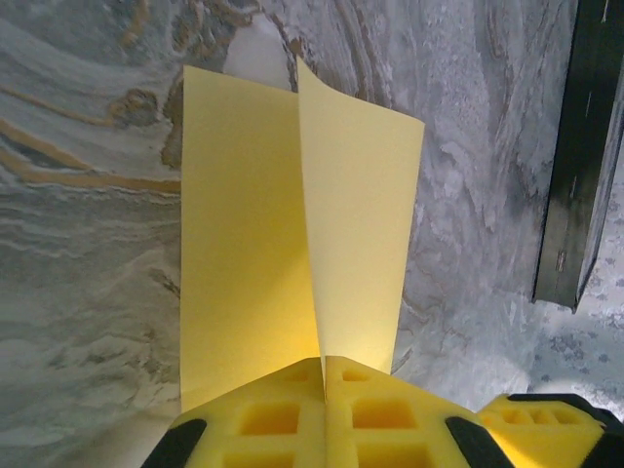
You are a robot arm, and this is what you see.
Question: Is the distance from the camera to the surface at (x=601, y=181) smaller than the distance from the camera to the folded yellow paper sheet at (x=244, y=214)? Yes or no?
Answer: No.

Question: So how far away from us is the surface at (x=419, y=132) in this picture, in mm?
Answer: Around 155 mm.

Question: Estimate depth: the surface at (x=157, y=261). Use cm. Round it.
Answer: Around 8 cm.

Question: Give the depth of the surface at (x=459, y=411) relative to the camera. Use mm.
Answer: Around 65 mm.

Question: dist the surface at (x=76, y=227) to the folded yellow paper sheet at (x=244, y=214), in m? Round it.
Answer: Around 0.04 m.

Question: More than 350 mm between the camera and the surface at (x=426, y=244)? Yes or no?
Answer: No.

